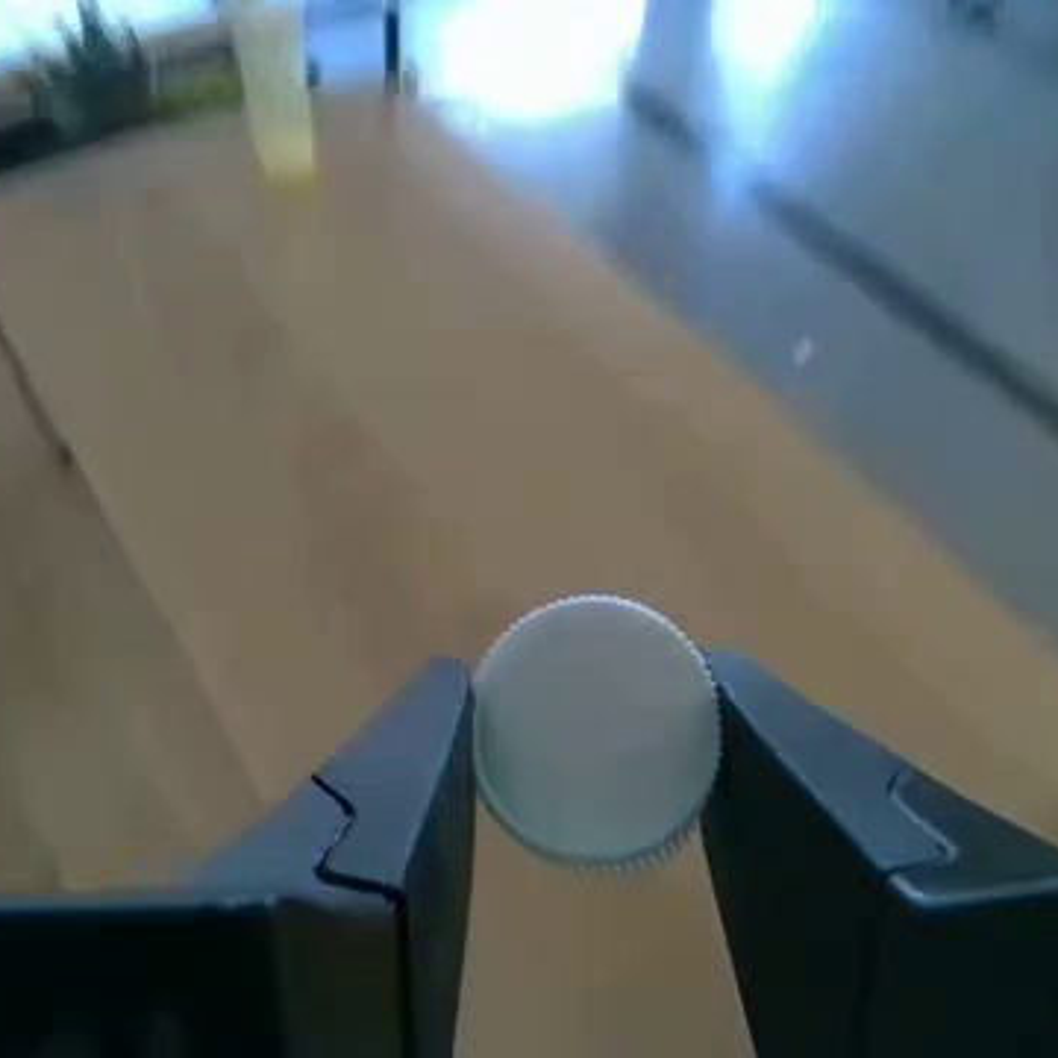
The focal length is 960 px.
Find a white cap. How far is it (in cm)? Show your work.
Pixel: (598, 692)
Opposite edges: (596, 598), (596, 865)
Apparent size = 865 - 598 = 267 px
True size ~ 2.7 cm
Depth = focal length * true size / apparent size = 960 * 2.7 / 267 = 9.7 cm
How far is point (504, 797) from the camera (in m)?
0.096
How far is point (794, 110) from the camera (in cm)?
223.9
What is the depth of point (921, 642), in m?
0.253
